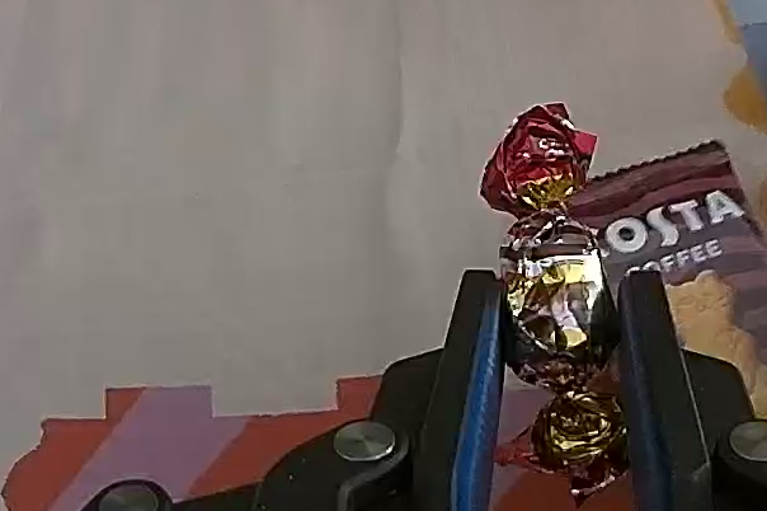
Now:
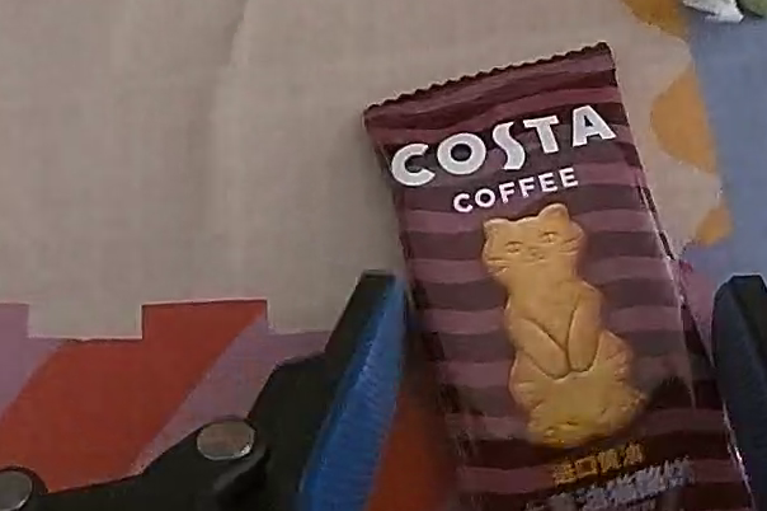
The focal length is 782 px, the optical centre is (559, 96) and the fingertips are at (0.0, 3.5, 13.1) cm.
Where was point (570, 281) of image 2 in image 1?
[728, 329]
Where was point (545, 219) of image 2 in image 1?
[702, 282]
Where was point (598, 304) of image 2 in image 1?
[751, 344]
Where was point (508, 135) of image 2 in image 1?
[661, 218]
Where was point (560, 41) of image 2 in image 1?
[681, 140]
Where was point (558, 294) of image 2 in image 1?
[720, 338]
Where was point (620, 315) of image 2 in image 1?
out of view
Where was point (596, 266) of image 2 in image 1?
[745, 316]
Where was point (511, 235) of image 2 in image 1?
[679, 295]
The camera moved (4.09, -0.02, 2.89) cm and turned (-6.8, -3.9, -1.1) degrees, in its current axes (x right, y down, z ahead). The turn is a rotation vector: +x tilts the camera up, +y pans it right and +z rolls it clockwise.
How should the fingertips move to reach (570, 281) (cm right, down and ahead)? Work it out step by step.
Same point in image 1: (728, 329)
Lens distortion: small
Corrected for the turn = (728, 329) rotated by (6.8, 3.9, 1.1) degrees = (775, 238)
Shift in x = 775 - 570 = 205 px
Pixels from centre = 775 - 559 = 216 px
Depth = (focal length × move right - pixels from centre × move ahead) / shift = (782 × 4.09 - 216 × 2.89) / 205 = (3198.38 - 624.24) / 205 = 2574.14 / 205 = 12.6 cm
Right of the camera = (x - centre x) × depth / focal length = (570 - 559) × 12.6 / 782 = 0.2 cm
Down from the camera = (y - centre y) × depth / focal length = (281 - 96) × 12.6 / 782 = 3.0 cm
Offset = (right, down, depth) - fingertips = (0.2, 3.0, 12.6) - (0.0, 3.5, 13.1) = (0.2, -0.5, -0.5) cm
Between the fingers? yes
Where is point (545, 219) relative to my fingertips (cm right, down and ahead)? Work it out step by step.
Same point in image 1: (702, 282)
Lens distortion: small
Corrected for the turn = (702, 282) rotated by (6.8, 3.9, 1.1) degrees = (751, 191)
Shift in x = 751 - 545 = 206 px
Pixels from centre = 751 - 559 = 192 px
Depth = (focal length × move right - pixels from centre × move ahead) / shift = (782 × 4.09 - 192 × 2.89) / 206 = (3198.38 - 554.88) / 206 = 2643.5 / 206 = 12.8 cm
Right of the camera = (x - centre x) × depth / focal length = (545 - 559) × 12.8 / 782 = -0.2 cm
Down from the camera = (y - centre y) × depth / focal length = (219 - 96) × 12.8 / 782 = 2.0 cm
Offset = (right, down, depth) - fingertips = (-0.2, 2.0, 12.8) - (0.0, 3.5, 13.1) = (-0.2, -1.5, -0.3) cm
Between the fingers? maybe
